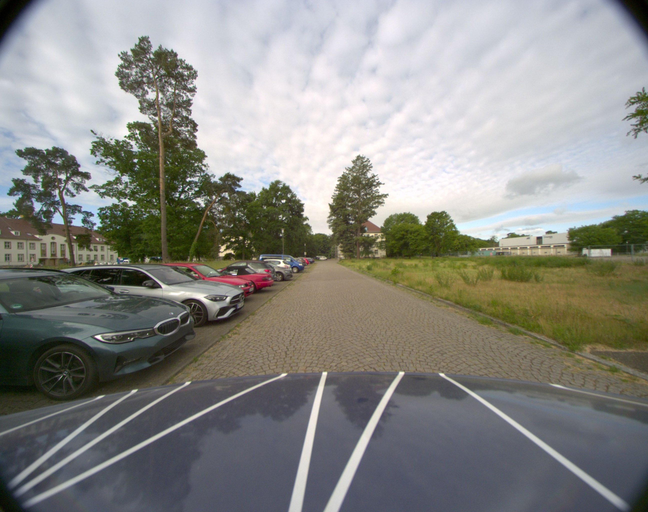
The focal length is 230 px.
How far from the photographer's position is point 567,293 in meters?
7.41

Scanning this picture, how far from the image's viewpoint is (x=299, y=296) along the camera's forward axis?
384 inches

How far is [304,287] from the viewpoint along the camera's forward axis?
12632mm

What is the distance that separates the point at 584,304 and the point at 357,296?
6570 millimetres

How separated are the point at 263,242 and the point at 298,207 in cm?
2009

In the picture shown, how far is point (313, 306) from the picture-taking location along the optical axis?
771 centimetres

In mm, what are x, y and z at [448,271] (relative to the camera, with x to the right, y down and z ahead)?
(10332, 1068, 19082)

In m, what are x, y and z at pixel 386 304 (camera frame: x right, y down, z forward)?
(2.04, 1.52, 7.58)

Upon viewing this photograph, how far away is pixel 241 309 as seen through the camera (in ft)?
20.2

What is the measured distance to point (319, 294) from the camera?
33.4ft

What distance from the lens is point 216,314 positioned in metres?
5.27

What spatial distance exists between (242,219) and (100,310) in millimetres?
60436

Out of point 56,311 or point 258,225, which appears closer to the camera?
point 56,311

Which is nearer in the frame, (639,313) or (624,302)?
(639,313)

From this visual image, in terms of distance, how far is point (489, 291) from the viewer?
906 cm

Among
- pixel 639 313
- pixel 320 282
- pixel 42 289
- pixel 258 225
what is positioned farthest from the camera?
pixel 258 225

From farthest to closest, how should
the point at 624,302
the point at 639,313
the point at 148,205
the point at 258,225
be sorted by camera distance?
the point at 258,225
the point at 148,205
the point at 624,302
the point at 639,313

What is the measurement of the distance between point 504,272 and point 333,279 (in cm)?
964

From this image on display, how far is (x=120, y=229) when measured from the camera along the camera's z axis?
59367mm

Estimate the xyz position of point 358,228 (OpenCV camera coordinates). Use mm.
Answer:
(9312, -8608, 64245)

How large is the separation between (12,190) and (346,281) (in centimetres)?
5490

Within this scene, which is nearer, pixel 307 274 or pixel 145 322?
pixel 145 322

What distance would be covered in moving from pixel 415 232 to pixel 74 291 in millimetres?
67844
